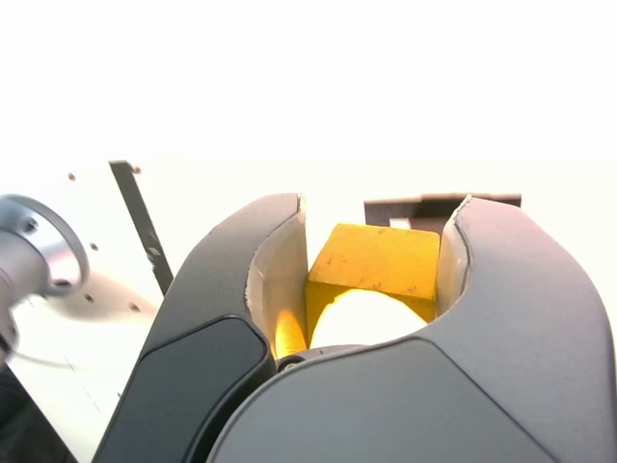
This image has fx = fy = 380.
the surface at <590, 243> compared to the surface at <67, 396>, nearer: surface at <590, 243>
the surface at <505, 44> compared to the surface at <309, 136>, nearer: surface at <505, 44>
the surface at <73, 303> compared to the surface at <253, 260>, nearer: surface at <253, 260>
the surface at <80, 364> observed depth (centimetres): 43.9
the surface at <590, 243> → the surface at <73, 303> length (centimetres): 44.9
